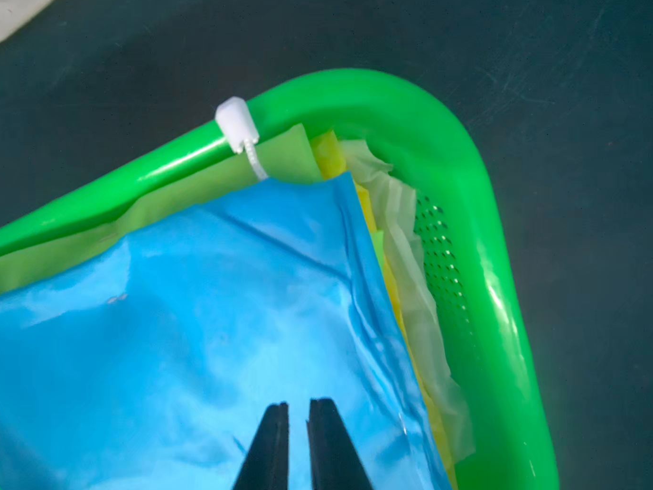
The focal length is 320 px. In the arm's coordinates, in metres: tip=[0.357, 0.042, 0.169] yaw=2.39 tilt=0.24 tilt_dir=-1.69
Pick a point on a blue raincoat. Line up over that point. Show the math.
Blue raincoat: pixel (159, 369)
Spot straight below the gripper: (317, 364)
Error right in the picture ≈ -0.070 m
Error up in the picture ≈ -0.009 m
Picture right, in the arm's axes = (cos(yaw), sin(yaw)) = (cos(2.39), sin(2.39)) = (-0.731, 0.683)
Picture up, in the arm's axes = (-sin(yaw), cos(yaw)) = (-0.683, -0.731)
Move = error right × picture right + error up × picture up = -0.070 × (-0.731, 0.683) + (-0.009) × (-0.683, -0.731) = (0.057, -0.041) m
Target = tip + move = (0.357, 0.042) + (0.057, -0.041) = (0.414, 0.001) m
Length of the move = √(0.057² + (-0.041)²) = 0.070 m
Lined up before the move (within 0.02 m)? 0.070 ≥ 0.02, so no
